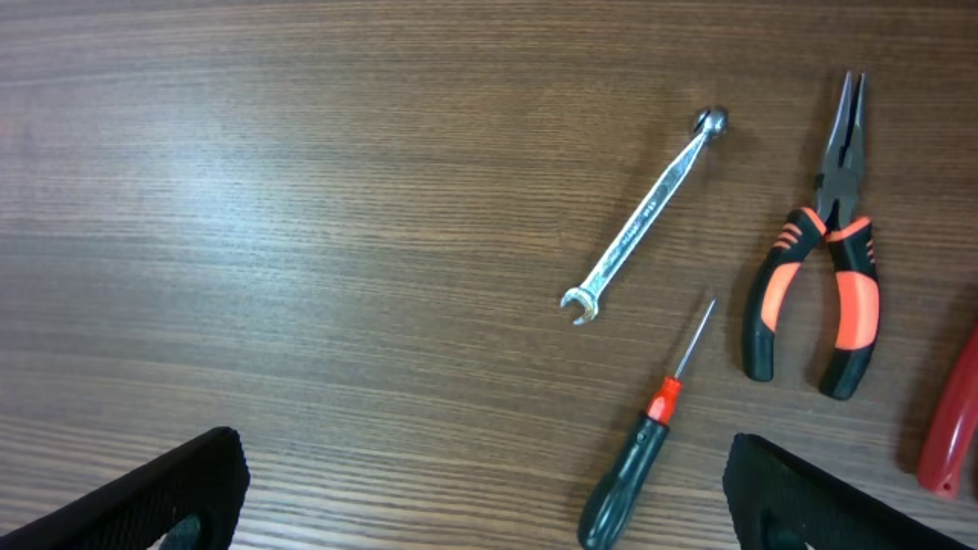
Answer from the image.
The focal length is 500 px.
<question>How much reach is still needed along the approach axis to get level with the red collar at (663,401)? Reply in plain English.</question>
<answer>Around 13.3 cm to go.</answer>
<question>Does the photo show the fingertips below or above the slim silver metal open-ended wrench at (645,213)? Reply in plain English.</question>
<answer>In the photo, the fingertips are below the slim silver metal open-ended wrench at (645,213).</answer>
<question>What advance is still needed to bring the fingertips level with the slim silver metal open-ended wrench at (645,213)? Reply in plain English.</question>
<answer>I'd say 17.4 cm.</answer>
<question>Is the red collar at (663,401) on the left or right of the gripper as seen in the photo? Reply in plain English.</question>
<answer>Right, that's it.</answer>
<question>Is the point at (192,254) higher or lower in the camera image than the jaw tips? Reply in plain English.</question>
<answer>The point at (192,254) is higher in the camera image.</answer>
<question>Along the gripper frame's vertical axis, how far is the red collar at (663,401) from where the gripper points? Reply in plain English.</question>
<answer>It's 9.4 cm down.</answer>
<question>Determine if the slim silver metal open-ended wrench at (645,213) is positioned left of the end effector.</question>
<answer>nope</answer>
